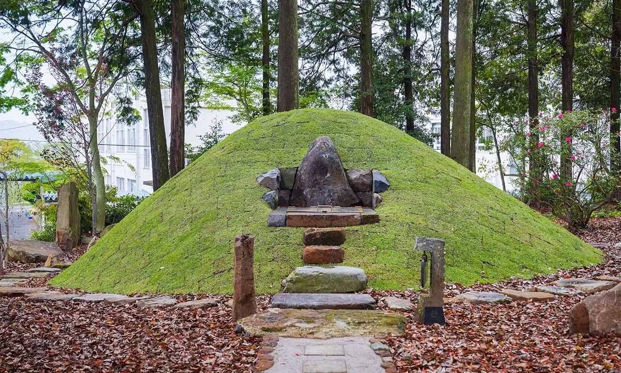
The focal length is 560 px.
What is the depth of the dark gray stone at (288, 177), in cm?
880.5
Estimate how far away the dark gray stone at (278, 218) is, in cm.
739.5
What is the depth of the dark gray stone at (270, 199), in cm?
816.4
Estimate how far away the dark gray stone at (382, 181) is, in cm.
841.4
